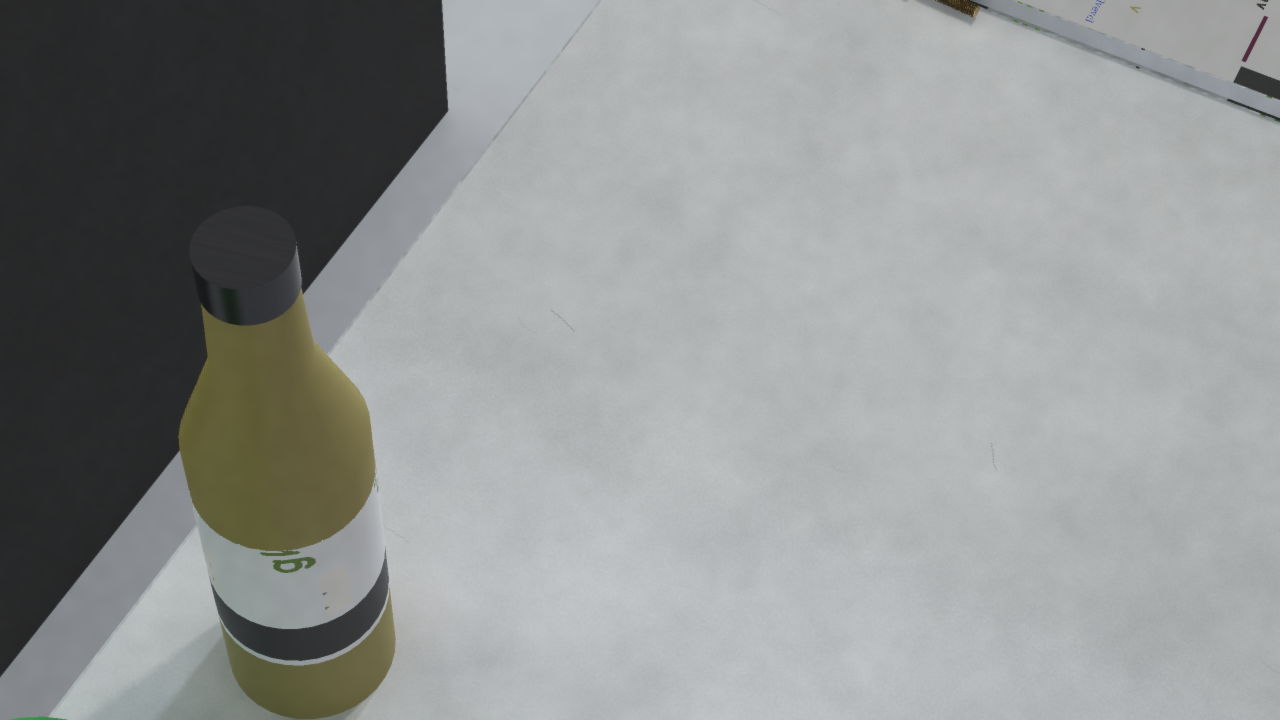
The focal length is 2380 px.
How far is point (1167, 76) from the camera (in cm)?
103.1
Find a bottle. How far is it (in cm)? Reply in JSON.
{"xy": [283, 481], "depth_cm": 72.4}
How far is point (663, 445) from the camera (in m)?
0.91
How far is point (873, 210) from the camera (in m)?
0.98
